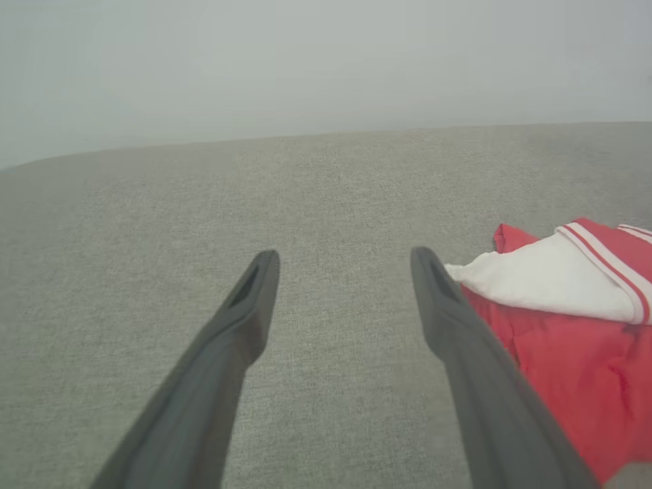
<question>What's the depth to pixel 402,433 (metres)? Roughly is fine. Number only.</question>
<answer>0.18</answer>
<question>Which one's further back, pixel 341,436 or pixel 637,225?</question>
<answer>pixel 637,225</answer>
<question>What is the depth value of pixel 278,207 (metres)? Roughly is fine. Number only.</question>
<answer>0.31</answer>
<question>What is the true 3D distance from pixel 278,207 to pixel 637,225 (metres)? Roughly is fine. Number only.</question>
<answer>0.33</answer>
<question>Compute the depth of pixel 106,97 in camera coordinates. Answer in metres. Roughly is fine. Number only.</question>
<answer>0.54</answer>
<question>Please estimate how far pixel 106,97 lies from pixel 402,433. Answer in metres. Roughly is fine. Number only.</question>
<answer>0.63</answer>
